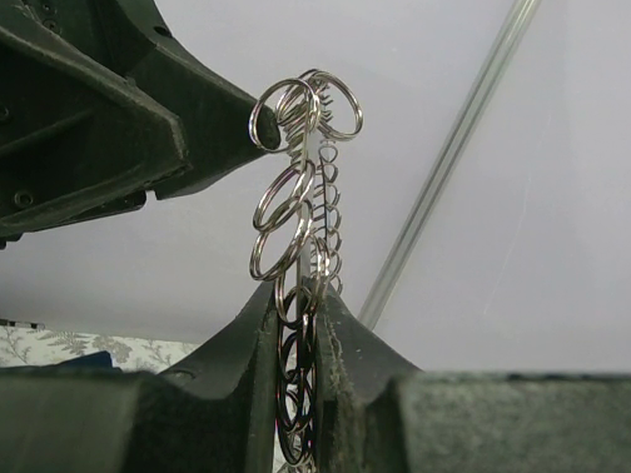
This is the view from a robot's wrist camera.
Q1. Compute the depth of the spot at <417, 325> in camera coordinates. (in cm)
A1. About 98.2 cm.

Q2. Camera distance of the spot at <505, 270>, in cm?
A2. About 84.6 cm.

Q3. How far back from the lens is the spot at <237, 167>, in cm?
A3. About 16.4 cm.

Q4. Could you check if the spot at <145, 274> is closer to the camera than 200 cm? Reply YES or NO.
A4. YES.

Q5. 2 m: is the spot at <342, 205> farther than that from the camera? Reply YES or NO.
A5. NO.

